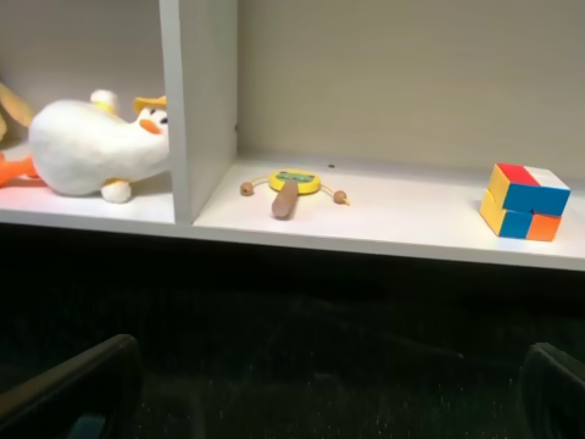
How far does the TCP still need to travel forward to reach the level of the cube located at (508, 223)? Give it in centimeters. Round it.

23

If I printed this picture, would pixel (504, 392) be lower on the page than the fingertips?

yes

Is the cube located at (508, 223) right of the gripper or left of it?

right

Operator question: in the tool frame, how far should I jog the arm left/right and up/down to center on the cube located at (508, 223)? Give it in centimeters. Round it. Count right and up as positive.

[15, -9]

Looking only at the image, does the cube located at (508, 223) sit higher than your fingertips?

yes

